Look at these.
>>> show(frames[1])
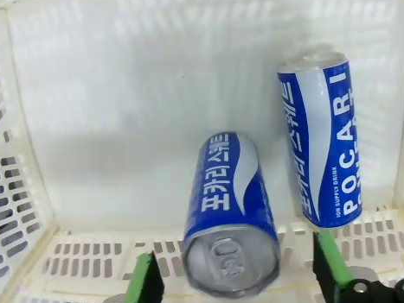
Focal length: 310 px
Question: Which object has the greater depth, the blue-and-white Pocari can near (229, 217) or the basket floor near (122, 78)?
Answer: the basket floor

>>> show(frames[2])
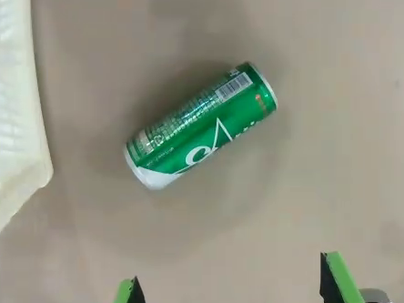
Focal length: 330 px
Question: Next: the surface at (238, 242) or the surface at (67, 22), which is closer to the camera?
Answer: the surface at (67, 22)

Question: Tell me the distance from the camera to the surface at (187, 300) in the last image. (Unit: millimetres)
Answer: approx. 368 mm

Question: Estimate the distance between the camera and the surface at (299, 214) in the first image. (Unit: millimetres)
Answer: approx. 282 mm

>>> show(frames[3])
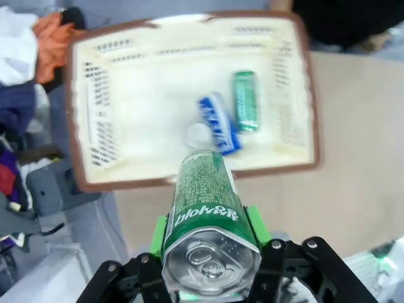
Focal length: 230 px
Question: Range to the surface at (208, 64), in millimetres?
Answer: approx. 500 mm

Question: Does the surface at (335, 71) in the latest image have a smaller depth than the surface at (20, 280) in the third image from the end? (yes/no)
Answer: no

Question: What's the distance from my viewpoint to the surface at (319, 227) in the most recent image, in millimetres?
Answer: approx. 549 mm

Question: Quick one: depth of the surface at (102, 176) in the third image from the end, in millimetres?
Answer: approx. 284 mm

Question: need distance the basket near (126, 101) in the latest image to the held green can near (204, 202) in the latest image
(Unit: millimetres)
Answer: approx. 454 mm

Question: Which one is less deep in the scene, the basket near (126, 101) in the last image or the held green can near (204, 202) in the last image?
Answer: the held green can

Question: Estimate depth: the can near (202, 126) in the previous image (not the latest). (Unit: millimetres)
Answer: approx. 263 mm

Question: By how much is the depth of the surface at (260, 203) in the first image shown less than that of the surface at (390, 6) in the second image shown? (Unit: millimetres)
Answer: 118 mm

